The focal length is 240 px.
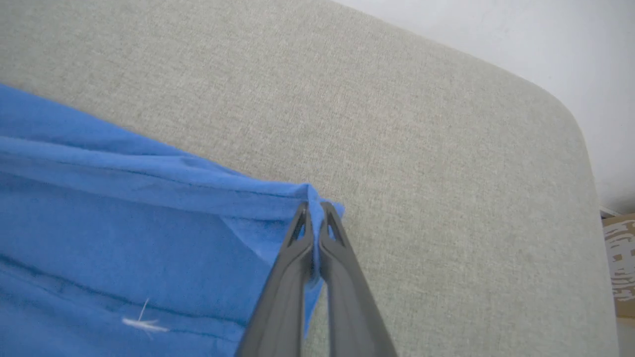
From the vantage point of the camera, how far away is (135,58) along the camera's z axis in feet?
0.645

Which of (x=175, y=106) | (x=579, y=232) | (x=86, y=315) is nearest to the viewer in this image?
(x=86, y=315)

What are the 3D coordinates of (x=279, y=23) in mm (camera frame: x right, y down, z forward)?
(-41, -182, 253)

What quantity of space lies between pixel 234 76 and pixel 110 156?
4.49 inches

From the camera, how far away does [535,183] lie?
0.757 feet

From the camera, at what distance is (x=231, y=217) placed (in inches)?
6.06

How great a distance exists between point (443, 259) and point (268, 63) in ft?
0.729

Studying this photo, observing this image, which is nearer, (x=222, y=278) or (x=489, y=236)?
(x=222, y=278)

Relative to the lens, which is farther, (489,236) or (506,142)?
(506,142)

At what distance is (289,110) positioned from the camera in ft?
0.664

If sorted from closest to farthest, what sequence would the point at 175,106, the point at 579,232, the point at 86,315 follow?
the point at 86,315
the point at 175,106
the point at 579,232

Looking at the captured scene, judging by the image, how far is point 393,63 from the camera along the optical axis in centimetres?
25.8

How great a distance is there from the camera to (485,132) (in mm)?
241

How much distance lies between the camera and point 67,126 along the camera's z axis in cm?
15.2

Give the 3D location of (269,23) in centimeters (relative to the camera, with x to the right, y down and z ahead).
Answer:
(-5.1, -18.1, 25.0)

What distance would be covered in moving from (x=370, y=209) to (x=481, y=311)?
10.9cm

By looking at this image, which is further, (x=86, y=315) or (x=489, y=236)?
(x=489, y=236)

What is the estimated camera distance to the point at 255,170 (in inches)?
6.89

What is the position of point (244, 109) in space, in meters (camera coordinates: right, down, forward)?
(-0.059, -0.069, 0.194)

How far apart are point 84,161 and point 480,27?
503mm

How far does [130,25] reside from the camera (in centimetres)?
21.4

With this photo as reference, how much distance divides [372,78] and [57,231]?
0.269m

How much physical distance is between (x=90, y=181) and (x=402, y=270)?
20.6cm
